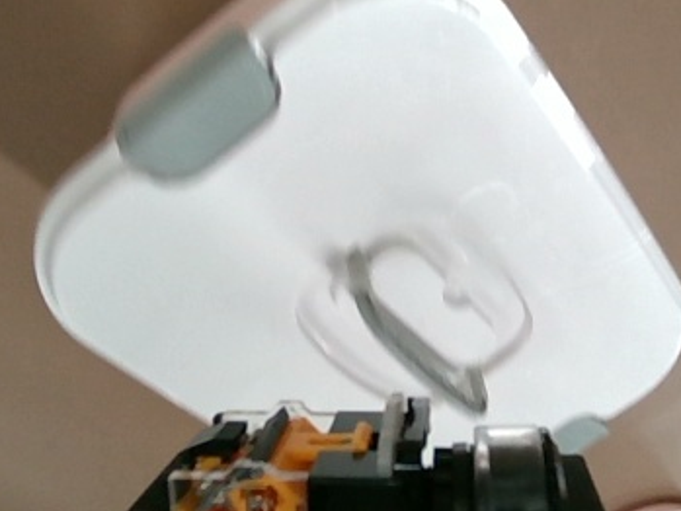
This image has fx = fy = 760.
1. which is nearer, point <86, 289> or point <410, 375>
Point <86, 289> sits closer.
2. Point <344, 387> is how far from the camera?
Roughly 40.0 cm.
3. I need the actual distance from point <92, 26> to point <344, 387>, not the on-screen one.
Looks like 23.7 cm.
4. What's the depth of point <596, 215> in this frame?
That's 35.7 cm.
5. which is deeper point <80, 176> or point <633, 289>
Looks like point <633, 289>.
